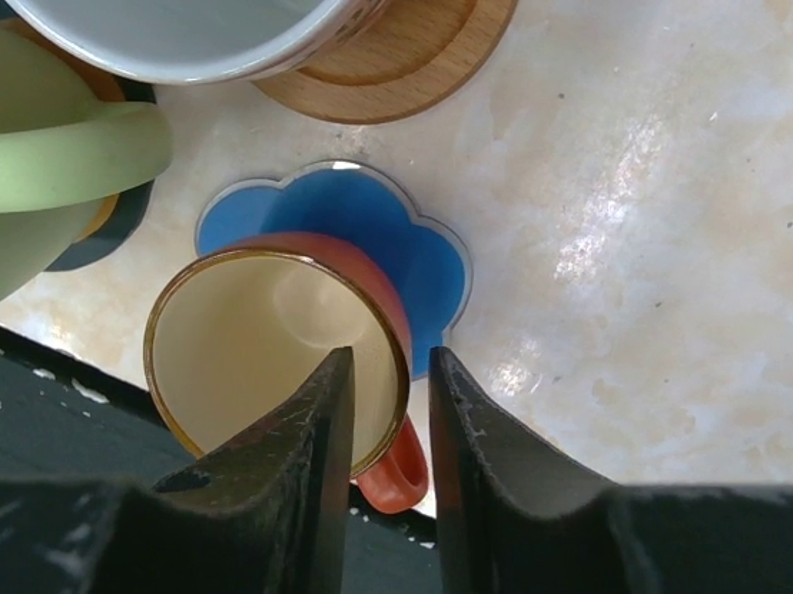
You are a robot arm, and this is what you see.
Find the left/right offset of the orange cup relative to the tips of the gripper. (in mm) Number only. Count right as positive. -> -34
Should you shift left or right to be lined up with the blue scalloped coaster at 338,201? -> left
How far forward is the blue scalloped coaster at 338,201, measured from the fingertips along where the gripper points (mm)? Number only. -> 58
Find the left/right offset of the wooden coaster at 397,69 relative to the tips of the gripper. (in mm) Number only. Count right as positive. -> 1
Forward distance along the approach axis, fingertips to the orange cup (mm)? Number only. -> 36
